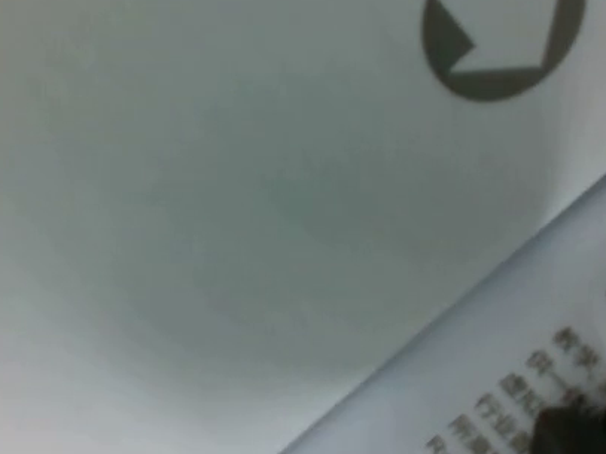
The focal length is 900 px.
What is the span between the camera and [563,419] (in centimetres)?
11.5

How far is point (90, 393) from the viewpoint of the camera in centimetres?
14.2

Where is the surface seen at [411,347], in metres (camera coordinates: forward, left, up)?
(0.139, -0.016, -0.018)

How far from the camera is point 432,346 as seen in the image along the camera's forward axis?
0.138 m

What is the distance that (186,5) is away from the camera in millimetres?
136

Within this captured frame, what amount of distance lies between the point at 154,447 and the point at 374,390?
1.42 inches

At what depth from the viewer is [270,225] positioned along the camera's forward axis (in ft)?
0.453

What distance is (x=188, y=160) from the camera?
138 millimetres

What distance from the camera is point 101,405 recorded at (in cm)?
14.2

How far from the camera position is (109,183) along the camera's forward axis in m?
0.139

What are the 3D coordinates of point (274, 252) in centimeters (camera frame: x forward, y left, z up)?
(13.8, 0.4, -0.4)

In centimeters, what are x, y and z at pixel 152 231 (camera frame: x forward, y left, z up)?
(13.9, 2.3, -0.1)

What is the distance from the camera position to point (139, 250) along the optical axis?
139 mm
